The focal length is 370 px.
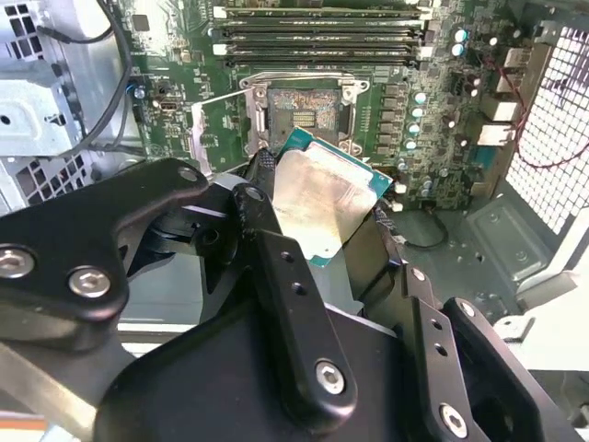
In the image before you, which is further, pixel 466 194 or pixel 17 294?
pixel 466 194

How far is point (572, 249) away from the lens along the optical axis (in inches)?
8.36

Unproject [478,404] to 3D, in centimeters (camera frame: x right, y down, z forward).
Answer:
(4.8, 4.8, 9.3)

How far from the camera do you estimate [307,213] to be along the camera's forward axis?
0.148 metres

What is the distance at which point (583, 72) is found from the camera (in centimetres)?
21.2

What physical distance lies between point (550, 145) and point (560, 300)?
101mm

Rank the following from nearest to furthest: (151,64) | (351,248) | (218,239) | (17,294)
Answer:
1. (17,294)
2. (218,239)
3. (351,248)
4. (151,64)

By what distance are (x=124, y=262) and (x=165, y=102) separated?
23.7 centimetres

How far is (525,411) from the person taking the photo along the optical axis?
83 millimetres

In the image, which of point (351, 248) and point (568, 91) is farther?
point (568, 91)

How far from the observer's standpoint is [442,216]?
1.141 feet

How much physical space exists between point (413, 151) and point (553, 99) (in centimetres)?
10.7

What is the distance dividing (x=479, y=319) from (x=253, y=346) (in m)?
0.074

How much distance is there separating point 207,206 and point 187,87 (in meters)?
0.222

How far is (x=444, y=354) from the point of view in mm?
84

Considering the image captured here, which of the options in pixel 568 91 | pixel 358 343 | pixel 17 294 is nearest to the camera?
pixel 17 294

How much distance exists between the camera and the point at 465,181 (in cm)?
32.6

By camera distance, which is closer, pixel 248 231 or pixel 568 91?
pixel 248 231

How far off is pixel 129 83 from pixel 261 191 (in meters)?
0.235

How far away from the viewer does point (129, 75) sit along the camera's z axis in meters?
0.270

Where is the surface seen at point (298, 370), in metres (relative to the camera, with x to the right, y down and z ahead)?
(0.001, 0.025, 0.060)

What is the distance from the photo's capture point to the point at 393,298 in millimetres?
110

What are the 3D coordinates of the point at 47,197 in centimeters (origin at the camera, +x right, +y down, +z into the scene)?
(-19.8, -1.8, 29.2)
